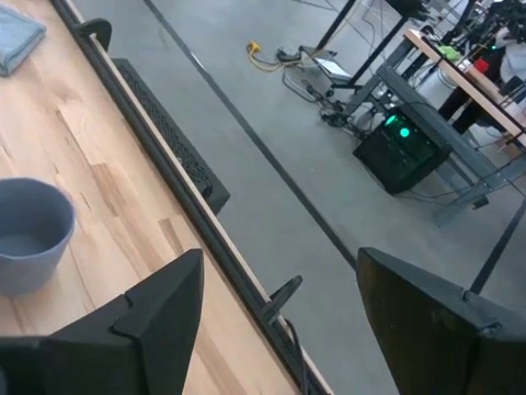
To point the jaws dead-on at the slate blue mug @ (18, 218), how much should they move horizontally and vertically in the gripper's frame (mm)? Move the gripper 246 mm to the left and 91 mm down.
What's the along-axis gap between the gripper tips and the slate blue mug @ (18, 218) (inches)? It's 9.3 in.
